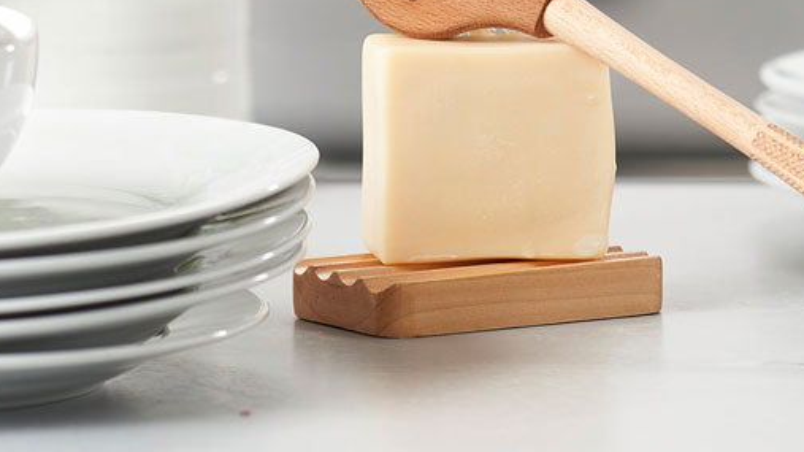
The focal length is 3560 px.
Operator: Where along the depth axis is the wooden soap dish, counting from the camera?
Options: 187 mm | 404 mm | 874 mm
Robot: 874 mm
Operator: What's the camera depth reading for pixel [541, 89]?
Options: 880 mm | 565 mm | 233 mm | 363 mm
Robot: 880 mm
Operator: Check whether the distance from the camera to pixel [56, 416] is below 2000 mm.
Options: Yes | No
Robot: Yes
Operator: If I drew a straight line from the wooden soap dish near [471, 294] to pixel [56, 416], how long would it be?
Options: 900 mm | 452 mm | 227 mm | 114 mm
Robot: 114 mm
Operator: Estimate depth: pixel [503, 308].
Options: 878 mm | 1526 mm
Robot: 878 mm
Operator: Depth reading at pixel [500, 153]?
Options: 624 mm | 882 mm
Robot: 882 mm
